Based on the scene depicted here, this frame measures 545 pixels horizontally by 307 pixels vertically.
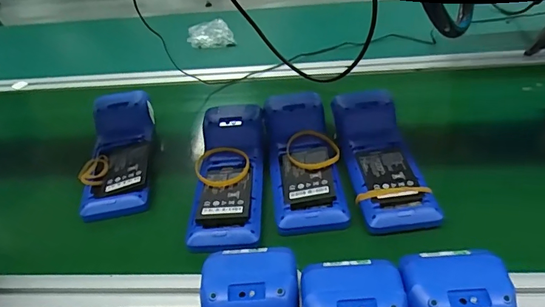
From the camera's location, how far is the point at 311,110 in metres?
0.57

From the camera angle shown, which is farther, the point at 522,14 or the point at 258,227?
the point at 522,14

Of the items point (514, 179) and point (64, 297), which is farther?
point (514, 179)

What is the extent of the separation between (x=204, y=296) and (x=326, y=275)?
0.10 meters

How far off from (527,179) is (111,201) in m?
0.52

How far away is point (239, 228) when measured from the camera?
0.46 m

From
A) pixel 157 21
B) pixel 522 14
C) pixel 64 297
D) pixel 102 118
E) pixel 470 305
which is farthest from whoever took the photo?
pixel 157 21

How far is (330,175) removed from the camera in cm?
49.6

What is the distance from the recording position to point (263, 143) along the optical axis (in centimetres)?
56.3

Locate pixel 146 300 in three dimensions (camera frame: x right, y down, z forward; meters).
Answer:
(-0.123, 0.144, 0.417)

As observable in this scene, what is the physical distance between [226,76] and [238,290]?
47.8 centimetres

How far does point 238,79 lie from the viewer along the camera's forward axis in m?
0.74

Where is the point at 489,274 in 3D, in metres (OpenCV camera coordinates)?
(0.169, 0.094, 0.333)

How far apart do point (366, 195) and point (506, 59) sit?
438mm

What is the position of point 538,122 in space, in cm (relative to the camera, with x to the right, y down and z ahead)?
(37.9, -4.5, 60.9)

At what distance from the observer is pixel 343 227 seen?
0.46 meters

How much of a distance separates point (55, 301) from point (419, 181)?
402 millimetres

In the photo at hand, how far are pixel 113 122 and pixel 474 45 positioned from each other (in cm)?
63.2

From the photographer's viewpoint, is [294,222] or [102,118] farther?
[102,118]

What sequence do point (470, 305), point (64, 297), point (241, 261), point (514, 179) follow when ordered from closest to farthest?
point (470, 305) < point (241, 261) < point (64, 297) < point (514, 179)

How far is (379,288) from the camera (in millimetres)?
333

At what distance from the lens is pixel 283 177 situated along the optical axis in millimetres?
511

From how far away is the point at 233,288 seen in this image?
34.3 cm
